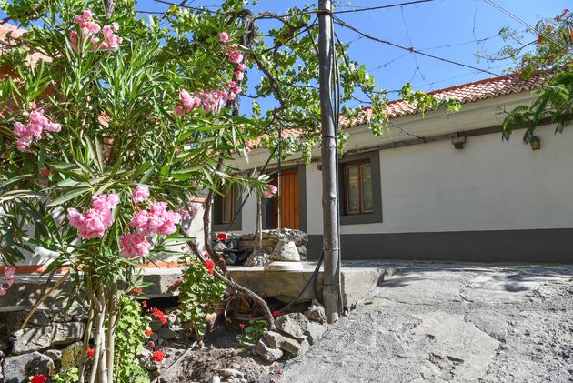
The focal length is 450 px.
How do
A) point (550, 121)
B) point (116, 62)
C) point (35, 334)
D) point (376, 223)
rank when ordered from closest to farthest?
1. point (116, 62)
2. point (35, 334)
3. point (550, 121)
4. point (376, 223)

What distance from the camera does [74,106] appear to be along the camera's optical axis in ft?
8.60

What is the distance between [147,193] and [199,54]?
67.6 inches

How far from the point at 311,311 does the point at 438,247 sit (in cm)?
529

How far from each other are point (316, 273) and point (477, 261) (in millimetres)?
4954

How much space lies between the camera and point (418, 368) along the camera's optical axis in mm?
3010

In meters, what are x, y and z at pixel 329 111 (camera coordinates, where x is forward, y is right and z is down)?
(4.29, 0.41, -0.77)

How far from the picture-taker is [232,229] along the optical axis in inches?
465

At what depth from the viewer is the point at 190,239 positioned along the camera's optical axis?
249 cm

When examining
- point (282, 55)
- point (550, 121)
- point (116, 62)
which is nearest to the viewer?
point (116, 62)

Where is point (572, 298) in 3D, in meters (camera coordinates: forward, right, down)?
(3.74, 2.39, 0.90)

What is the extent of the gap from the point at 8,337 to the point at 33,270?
1165 mm

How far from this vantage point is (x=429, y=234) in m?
8.65

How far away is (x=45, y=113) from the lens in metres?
2.77

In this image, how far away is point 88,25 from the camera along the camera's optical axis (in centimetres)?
268

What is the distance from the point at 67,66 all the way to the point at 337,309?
284 cm

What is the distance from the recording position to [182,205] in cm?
329

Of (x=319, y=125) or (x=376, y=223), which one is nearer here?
(x=319, y=125)

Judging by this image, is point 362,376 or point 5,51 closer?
point 362,376

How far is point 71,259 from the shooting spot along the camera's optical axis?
2262mm

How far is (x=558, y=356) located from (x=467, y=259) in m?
5.40

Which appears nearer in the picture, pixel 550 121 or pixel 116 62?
pixel 116 62

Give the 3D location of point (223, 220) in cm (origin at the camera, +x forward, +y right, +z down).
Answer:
(1227, -173, 80)
